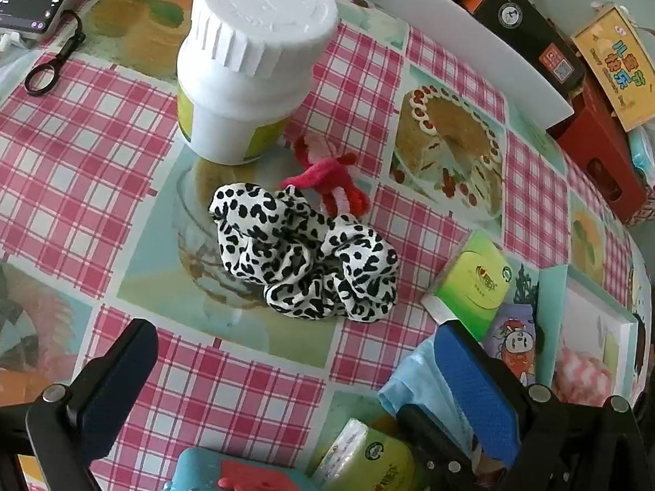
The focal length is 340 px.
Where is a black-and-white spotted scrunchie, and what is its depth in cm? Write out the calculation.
Location: (318, 265)
Endpoints: (210, 212), (394, 302)
Apparent size = √((394 − 210)² + (302 − 212)²) = 205 px
Real size ≈ 9.4 cm
Distance from the camera = focal length × real size / apparent size = 340 × 9.4 / 205 = 15.6 cm
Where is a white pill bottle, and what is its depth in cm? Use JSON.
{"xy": [263, 17], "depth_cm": 8.9}
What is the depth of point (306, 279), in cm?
15.9
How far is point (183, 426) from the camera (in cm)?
14.0
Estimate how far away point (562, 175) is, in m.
0.290
